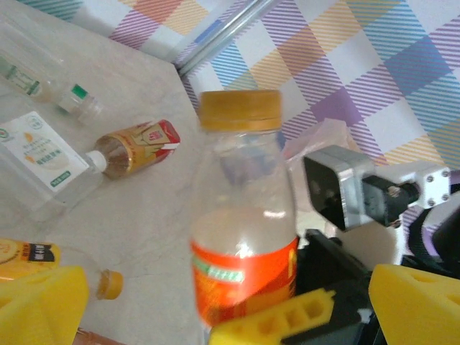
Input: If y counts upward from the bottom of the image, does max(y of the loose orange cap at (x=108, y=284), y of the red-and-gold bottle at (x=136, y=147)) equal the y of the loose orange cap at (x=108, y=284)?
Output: no
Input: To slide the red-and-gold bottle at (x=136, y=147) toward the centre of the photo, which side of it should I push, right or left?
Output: left
